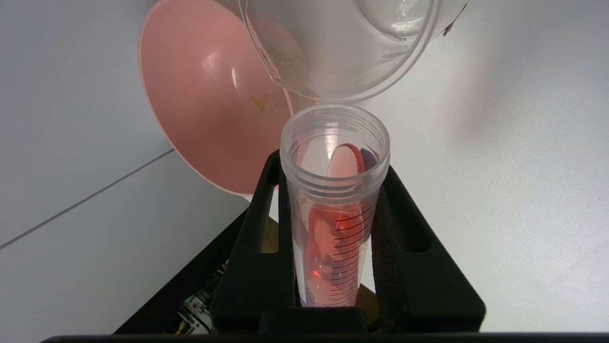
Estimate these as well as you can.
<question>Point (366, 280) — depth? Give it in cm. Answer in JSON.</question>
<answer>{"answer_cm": 36}</answer>
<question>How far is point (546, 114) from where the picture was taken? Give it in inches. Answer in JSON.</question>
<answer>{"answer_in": 7}</answer>
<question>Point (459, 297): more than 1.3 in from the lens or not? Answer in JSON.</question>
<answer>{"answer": true}</answer>
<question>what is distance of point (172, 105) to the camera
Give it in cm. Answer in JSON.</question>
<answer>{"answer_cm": 27}</answer>
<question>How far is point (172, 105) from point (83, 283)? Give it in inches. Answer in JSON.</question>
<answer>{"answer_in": 13}</answer>
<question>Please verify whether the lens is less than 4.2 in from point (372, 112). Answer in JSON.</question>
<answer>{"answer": false}</answer>
